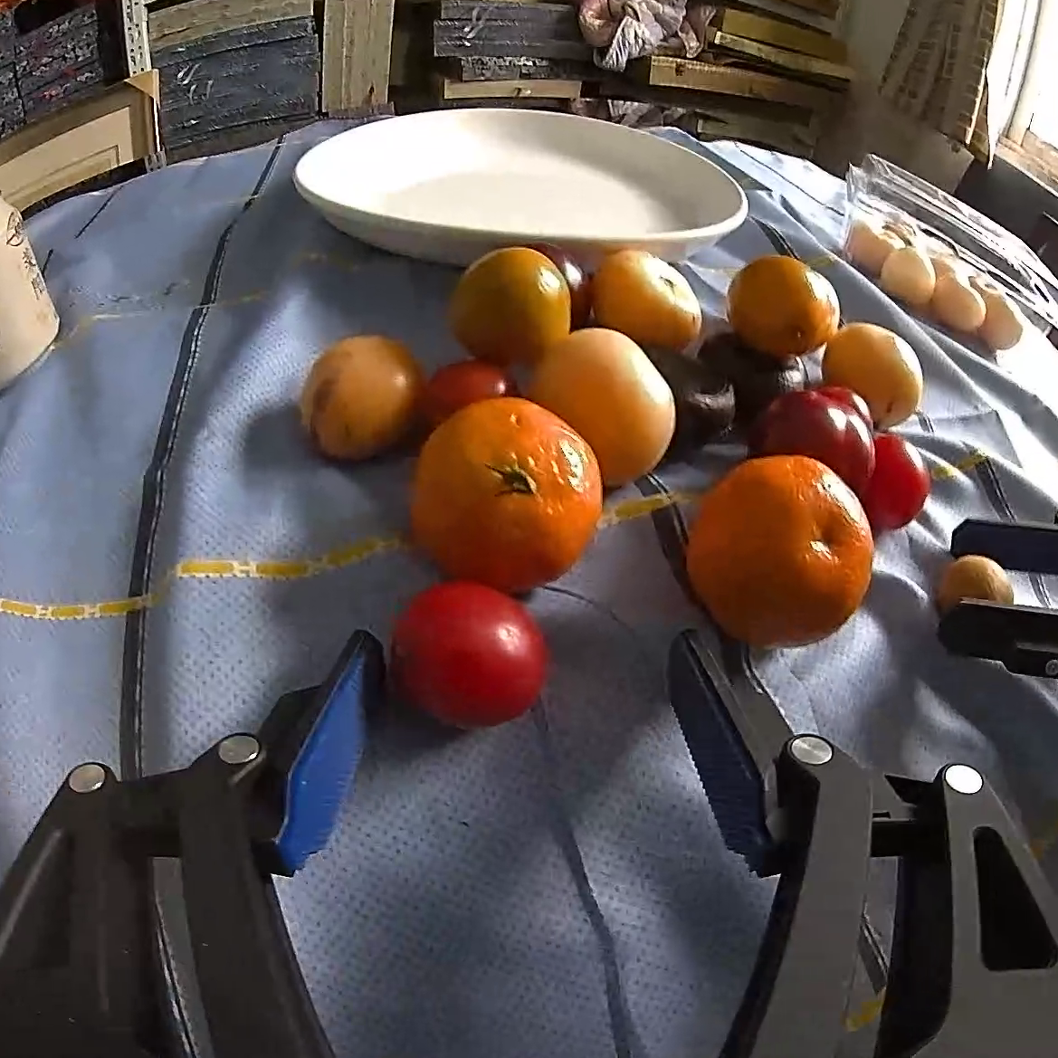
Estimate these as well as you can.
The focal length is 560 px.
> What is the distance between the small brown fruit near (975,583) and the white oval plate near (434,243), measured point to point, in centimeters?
About 23.1 cm apart.
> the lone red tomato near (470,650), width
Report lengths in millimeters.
It's about 33 mm across.
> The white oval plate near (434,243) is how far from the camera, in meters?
About 0.207 m from the camera.
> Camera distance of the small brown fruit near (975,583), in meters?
The camera is 0.129 m from the small brown fruit near (975,583).
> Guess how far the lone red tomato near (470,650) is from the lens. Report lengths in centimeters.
It's 10.4 cm away.
